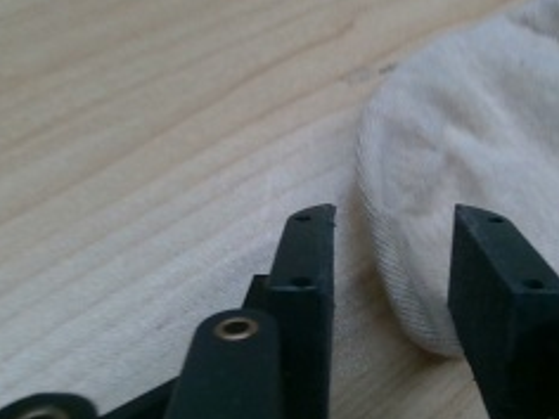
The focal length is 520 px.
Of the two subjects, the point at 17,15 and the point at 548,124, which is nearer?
the point at 548,124

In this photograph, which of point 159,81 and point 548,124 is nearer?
point 548,124

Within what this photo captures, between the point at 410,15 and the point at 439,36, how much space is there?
0.014m

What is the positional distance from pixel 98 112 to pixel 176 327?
2.53 inches

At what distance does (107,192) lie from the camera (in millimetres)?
129

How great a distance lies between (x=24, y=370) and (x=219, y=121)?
0.073 metres

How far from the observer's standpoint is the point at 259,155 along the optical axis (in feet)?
0.442

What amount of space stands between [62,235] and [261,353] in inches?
2.98

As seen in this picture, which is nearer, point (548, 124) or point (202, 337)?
point (202, 337)

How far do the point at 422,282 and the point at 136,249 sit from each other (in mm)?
65

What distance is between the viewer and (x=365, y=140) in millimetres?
117

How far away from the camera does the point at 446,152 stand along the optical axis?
118 millimetres

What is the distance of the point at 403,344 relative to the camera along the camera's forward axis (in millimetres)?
107

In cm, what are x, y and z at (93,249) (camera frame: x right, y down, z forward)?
(-4.1, 0.9, 12.1)

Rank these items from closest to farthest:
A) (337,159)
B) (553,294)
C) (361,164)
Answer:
(553,294)
(361,164)
(337,159)

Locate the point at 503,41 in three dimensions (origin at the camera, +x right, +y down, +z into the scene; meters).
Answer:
(0.067, -0.051, 0.148)

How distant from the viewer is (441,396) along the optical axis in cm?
10.3

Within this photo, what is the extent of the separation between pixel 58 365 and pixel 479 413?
3.39 inches

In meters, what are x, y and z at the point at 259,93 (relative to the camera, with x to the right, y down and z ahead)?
(-0.005, -0.032, 0.146)

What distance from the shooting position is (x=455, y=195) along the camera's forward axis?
112mm

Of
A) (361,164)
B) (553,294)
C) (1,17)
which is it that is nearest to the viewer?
(553,294)

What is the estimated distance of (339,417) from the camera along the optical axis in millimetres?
102

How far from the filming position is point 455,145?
0.119 m
